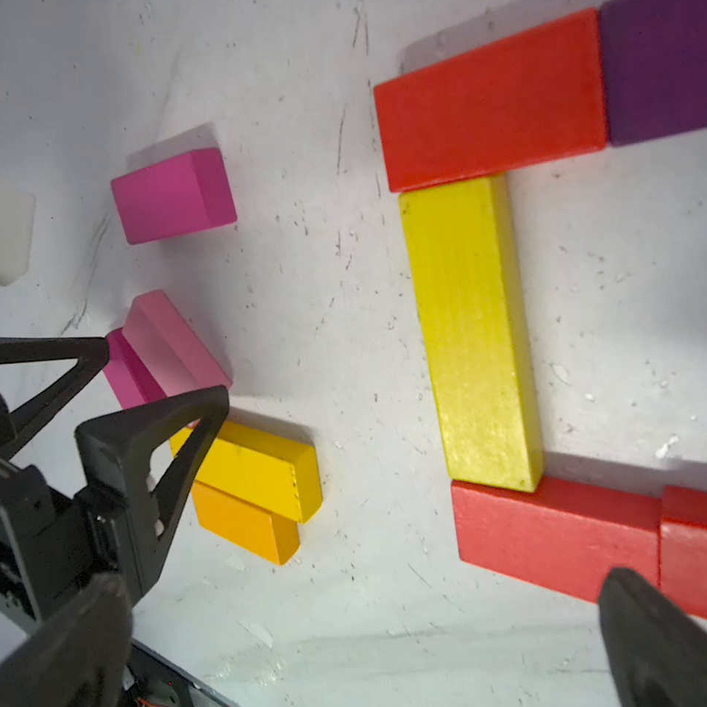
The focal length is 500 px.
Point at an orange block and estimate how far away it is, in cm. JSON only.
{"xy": [246, 524], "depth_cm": 24.6}
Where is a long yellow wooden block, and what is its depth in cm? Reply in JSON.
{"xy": [473, 337], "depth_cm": 14.7}
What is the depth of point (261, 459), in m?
0.22
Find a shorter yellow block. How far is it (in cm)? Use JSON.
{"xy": [267, 464], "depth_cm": 22.2}
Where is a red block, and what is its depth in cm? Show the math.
Location: (491, 103)
Edges: (379, 129), (602, 78)
Apparent size = √((602 - 379)² + (129 - 78)²) = 229 px
Actual size ≈ 5.8 cm
Depth = focal length × actual size / apparent size = 500 × 5.8 / 229 = 12.7 cm
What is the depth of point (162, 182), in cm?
20.3
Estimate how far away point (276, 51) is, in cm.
17.3
